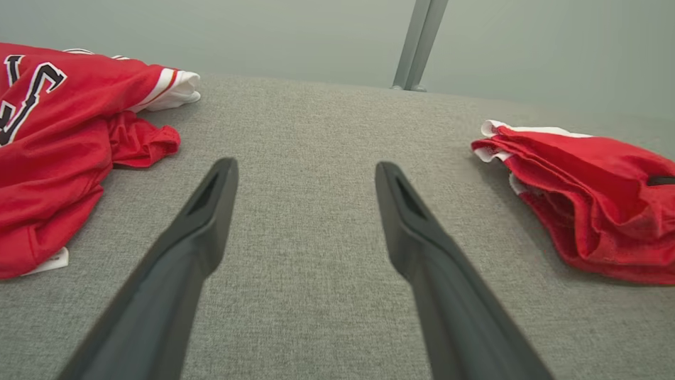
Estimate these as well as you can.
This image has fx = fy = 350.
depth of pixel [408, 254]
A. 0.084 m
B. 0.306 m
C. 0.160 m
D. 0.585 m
A.
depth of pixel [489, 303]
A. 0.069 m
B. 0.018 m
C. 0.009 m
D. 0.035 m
A.
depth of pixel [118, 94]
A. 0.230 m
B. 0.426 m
A.
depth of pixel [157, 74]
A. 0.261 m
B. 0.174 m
A.
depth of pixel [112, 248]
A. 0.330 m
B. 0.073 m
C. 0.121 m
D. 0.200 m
D.
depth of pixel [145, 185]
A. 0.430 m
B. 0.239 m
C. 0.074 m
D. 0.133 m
B.
